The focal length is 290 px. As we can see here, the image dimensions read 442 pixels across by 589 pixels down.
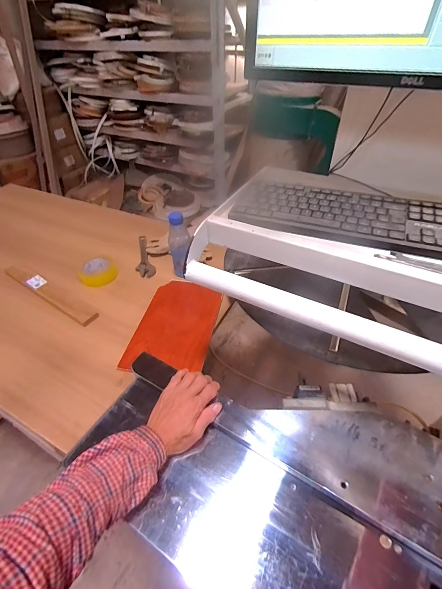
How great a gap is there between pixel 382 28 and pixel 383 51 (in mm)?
25

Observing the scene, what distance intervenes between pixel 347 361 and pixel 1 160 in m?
2.684

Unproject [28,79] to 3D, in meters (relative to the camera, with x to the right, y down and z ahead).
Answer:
(-1.338, -1.490, 2.015)

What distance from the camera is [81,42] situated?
1934 mm

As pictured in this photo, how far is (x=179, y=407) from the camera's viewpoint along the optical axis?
480 millimetres

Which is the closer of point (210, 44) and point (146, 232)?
point (146, 232)

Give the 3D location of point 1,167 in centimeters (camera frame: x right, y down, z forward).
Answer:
(-162.1, -94.1, 214.7)

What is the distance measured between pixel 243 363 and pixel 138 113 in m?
1.948

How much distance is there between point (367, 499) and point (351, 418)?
0.113 meters

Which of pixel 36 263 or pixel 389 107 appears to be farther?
pixel 36 263

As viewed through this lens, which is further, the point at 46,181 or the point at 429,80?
the point at 46,181

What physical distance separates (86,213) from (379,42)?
4.353 feet

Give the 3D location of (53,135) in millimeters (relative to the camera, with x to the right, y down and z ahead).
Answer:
(-1284, -1219, 2230)

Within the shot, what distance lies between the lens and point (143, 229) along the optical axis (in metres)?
1.496

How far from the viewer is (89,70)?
2.059 m

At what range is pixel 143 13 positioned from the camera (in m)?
1.703

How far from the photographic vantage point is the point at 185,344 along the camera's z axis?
71.4cm

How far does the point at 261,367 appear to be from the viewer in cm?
155.3

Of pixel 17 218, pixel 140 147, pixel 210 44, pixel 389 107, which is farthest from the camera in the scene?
pixel 140 147

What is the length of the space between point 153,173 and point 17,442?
2.101 m

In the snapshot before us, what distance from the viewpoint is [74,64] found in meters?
2.053

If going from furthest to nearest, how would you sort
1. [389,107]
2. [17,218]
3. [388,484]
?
[17,218] → [389,107] → [388,484]

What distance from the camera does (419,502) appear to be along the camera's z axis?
0.404 meters
